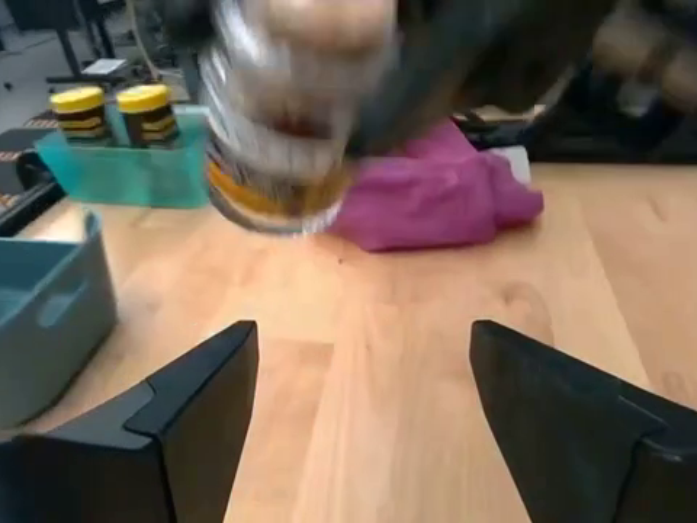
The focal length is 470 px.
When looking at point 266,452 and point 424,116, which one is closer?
point 424,116

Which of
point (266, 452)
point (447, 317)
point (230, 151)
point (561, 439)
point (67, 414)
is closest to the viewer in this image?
point (561, 439)

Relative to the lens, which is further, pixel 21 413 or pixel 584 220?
pixel 584 220

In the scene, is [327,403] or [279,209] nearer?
[279,209]

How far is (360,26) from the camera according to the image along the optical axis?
0.09 metres

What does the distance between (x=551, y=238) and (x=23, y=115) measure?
4.32m

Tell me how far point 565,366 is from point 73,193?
1.764ft

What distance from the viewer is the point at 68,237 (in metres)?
0.44

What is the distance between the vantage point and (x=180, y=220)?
458 mm

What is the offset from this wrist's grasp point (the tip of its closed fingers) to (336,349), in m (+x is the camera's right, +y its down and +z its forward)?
(-0.011, 0.038, 0.202)

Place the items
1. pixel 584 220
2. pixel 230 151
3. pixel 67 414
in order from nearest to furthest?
pixel 230 151, pixel 67 414, pixel 584 220

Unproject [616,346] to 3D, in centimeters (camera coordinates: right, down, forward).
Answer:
(16.8, 5.4, 30.6)

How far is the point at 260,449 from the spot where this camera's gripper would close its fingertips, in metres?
0.17

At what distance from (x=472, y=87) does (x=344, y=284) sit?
25.4 cm

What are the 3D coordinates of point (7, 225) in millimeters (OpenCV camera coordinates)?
(-340, -36, 445)

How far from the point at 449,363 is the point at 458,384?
0.02 metres

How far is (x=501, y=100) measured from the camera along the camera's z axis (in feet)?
0.45

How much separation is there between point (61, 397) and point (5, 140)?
3726 mm

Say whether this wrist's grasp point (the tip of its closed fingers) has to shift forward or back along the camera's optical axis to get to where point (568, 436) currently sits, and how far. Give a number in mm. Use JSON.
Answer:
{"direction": "back", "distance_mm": 37}

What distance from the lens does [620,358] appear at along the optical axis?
298 mm

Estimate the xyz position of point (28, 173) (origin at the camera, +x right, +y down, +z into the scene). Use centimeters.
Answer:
(-37.9, -10.4, 53.0)

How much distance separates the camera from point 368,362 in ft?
0.99

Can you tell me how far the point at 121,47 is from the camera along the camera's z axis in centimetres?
438.4

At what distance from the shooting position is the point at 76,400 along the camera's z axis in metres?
0.28

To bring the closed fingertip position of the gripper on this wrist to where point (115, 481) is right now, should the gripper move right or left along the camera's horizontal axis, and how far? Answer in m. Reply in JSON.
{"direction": "left", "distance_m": 0.027}

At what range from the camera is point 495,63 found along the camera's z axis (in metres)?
0.13

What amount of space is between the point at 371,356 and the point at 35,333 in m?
0.20
